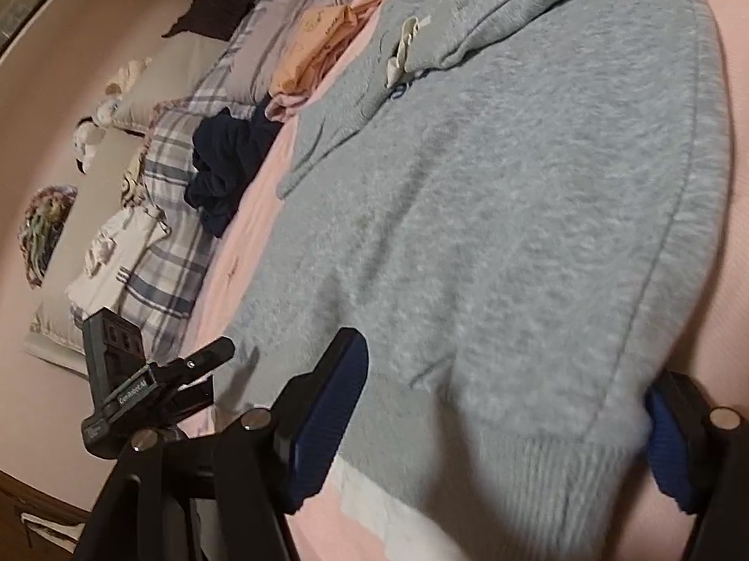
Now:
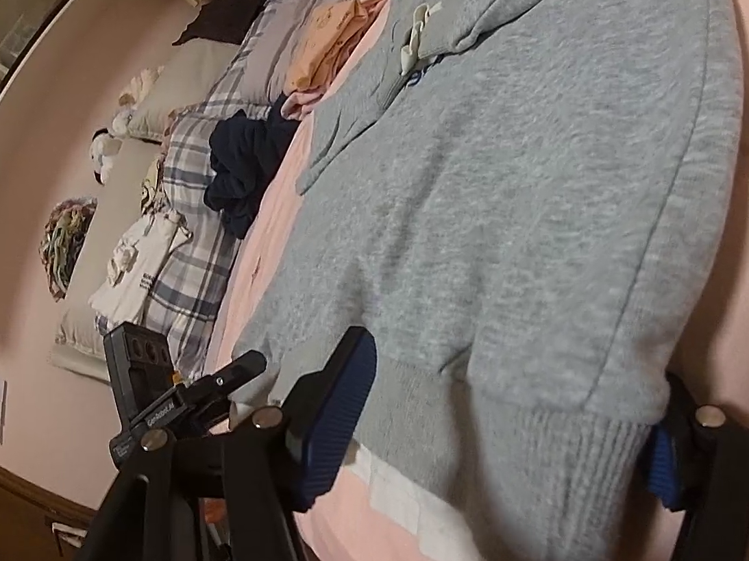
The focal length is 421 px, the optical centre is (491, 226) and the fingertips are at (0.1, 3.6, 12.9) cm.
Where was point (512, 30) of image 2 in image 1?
[498, 51]
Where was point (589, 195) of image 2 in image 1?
[567, 225]
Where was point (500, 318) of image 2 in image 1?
[480, 341]
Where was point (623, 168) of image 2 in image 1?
[601, 201]
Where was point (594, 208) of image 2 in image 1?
[572, 239]
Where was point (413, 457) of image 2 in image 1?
[383, 465]
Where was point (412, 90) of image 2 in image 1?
[397, 102]
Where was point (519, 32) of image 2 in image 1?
[505, 54]
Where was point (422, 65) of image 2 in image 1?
[408, 78]
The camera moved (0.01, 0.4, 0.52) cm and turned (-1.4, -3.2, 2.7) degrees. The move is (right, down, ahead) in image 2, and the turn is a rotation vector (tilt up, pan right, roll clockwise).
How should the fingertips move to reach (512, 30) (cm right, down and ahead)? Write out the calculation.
In image 1: (498, 51)
Lens distortion: too large to triangulate
Depth by eye ~ 21.8 cm
Right of the camera ~ 1.2 cm
Down from the camera ~ -11.0 cm
Offset = (right, down, depth) - fingertips = (1.2, -11.0, 21.8) - (0.1, 3.6, 12.9) = (1.1, -14.6, 8.9) cm
If I closed now, would that point be between the fingertips? no
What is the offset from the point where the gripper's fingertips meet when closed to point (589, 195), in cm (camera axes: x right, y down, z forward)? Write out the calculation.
In image 1: (567, 225)
Lens distortion: small
Corrected for the turn = (567, 225) rotated by (1.4, 3.2, -2.7) degrees = (591, 210)
Parallax in y = 210 - 195 = 15 px
Pixels from centre = 210 - 226 = -16 px
Depth = (focal length * move down - pixels from centre * move ahead) / parallax = (421 * 0.4 - (-16) * 0.52) / 15 = (168.4 - (-8.32)) / 15 = 176.72 / 15 = 11.8 cm
Right of the camera = (x - centre x) * depth / focal length = (589 - 491) * 11.8 / 421 = 2.7 cm
Down from the camera = (y - centre y) * depth / focal length = (195 - 226) * 11.8 / 421 = -0.9 cm
Offset = (right, down, depth) - fingertips = (2.7, -0.9, 11.8) - (0.1, 3.6, 12.9) = (2.6, -4.5, -1.1) cm
If I closed now, would that point be between the fingertips? no
